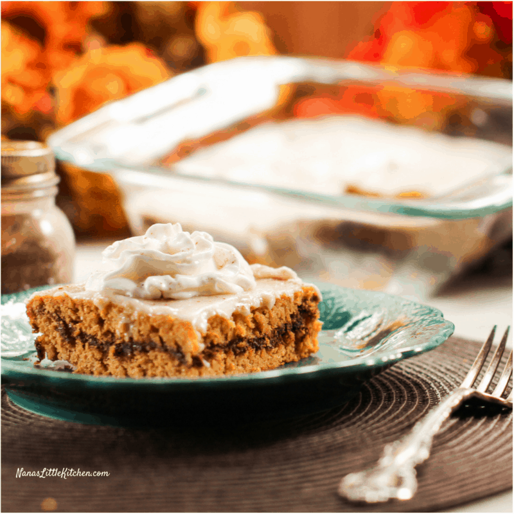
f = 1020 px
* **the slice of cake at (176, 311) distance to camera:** 33.5 cm.
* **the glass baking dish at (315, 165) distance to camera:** 57.8 cm.
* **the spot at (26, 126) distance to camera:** 63.3 cm.
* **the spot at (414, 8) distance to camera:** 63.7 cm.
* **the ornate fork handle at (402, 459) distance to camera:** 29.3 cm.
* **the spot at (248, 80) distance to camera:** 67.6 cm.
